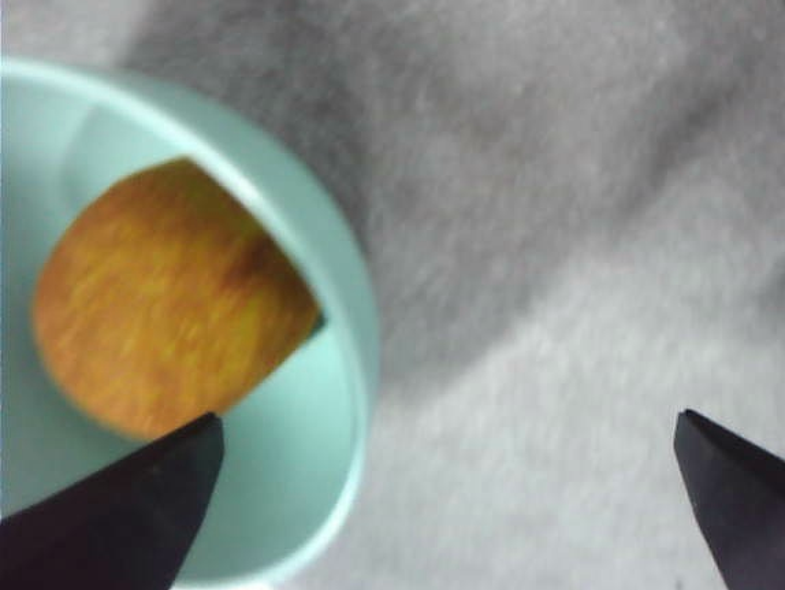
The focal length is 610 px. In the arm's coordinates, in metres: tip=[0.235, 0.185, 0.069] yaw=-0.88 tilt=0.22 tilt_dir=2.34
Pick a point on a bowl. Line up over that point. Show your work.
Bowl: pixel (84, 127)
Where the gripper would land: (489, 328)
Gap right in the image ≈ -0.099 m
Gap up in the image ≈ 0.050 m
Image right, in the arm's axes = (cos(yaw), sin(yaw)) = (cos(-0.88), sin(-0.88)) = (0.637, -0.771)
Image up, in the arm's axes = (-sin(yaw), cos(yaw)) = (0.771, 0.637)
Move = gap right × image right + gap up × image up = -0.099 × (0.637, -0.771) + 0.050 × (0.771, 0.637) = (-0.025, 0.108) m
Goal = tip + move = (0.235, 0.185) + (-0.025, 0.108) = (0.210, 0.293) m
Length of the move = √((-0.025)² + 0.108²) = 0.111 m
Already lined up (within 0.02 m)? 0.111 ≥ 0.02, so no
